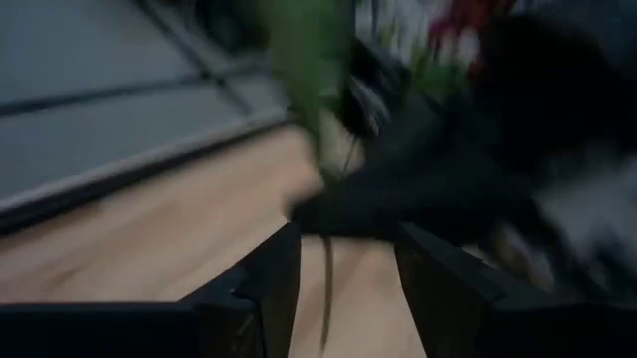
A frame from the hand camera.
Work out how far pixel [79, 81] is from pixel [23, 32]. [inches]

roughly 15.0 in

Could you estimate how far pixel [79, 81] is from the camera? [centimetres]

roughly 154.9 cm

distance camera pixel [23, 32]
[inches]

roughly 62.0 in

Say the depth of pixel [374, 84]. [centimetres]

roughly 19.0 cm

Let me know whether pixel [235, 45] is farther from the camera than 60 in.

yes

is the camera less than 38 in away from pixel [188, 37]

no

